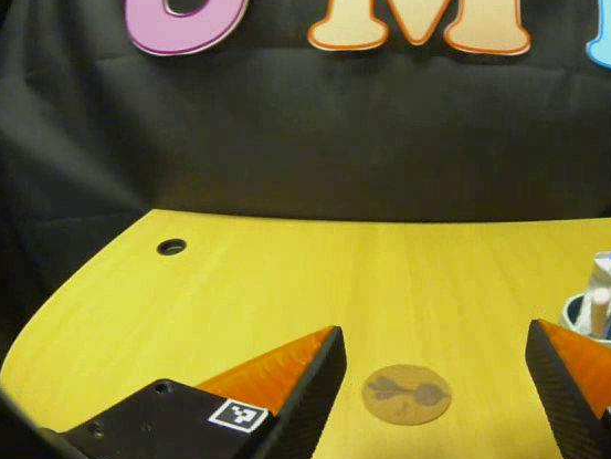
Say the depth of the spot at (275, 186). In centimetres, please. It's 62.6 cm away.
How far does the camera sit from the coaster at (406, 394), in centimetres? Approximately 33.3 cm.
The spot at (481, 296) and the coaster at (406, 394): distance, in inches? Straight line: 8.2 in.
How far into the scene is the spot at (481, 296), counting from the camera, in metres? The spot at (481, 296) sits about 0.448 m away.
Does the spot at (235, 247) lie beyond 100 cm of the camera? no
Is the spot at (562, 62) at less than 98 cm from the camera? yes
